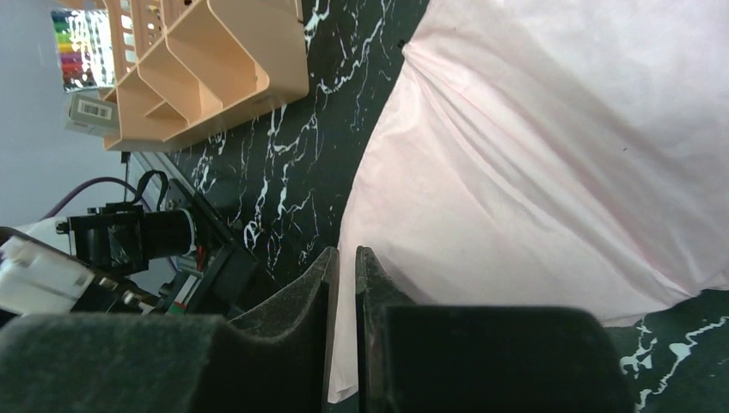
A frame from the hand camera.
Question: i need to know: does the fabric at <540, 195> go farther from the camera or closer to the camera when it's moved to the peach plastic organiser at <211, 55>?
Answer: Farther

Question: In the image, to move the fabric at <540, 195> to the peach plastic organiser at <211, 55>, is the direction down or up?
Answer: Up

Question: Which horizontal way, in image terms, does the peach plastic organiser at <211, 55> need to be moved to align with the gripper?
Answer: Right

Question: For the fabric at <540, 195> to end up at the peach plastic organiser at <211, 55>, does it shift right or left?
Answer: Left

